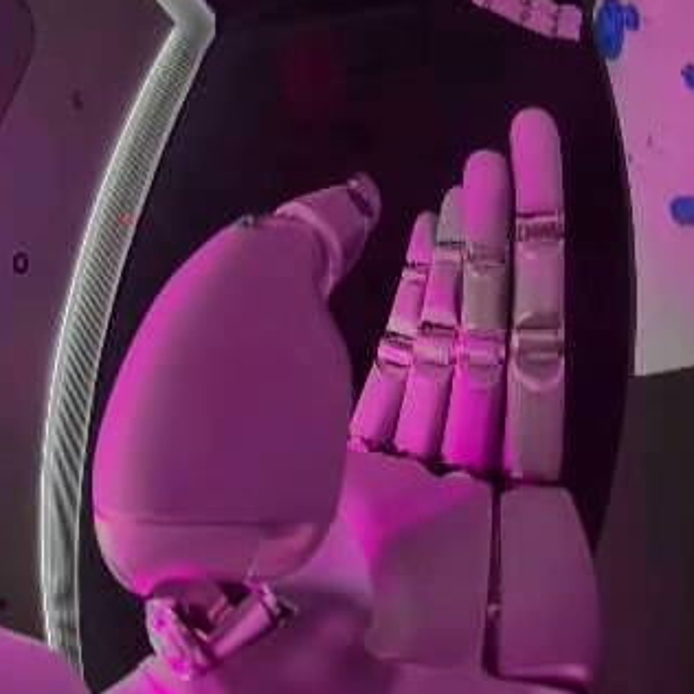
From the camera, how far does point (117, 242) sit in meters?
0.82

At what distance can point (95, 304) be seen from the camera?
2.594 feet

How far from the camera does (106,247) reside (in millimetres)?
790

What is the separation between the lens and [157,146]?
86.3 centimetres

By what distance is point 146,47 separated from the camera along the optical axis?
714 mm
